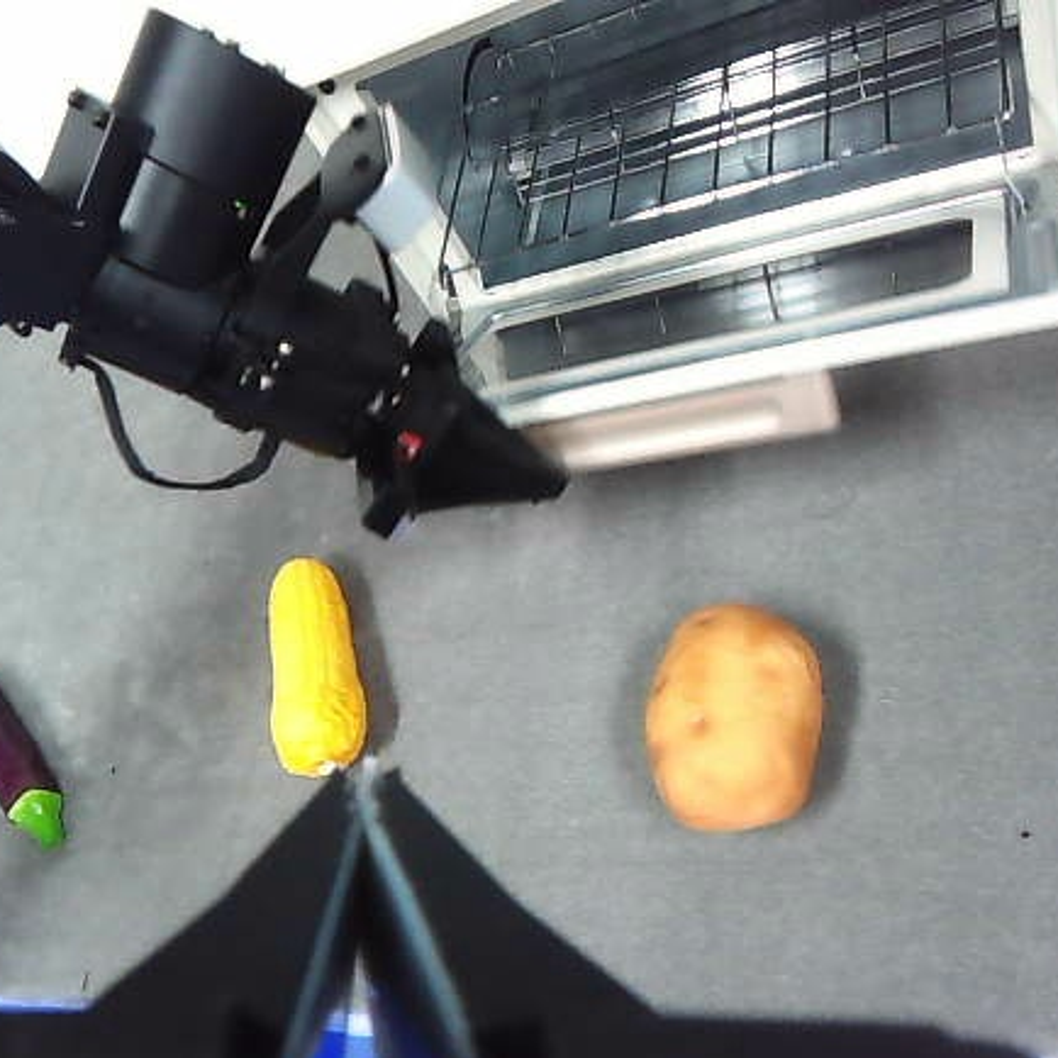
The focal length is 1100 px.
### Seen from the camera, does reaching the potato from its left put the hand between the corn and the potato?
yes

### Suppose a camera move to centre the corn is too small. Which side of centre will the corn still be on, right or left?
left

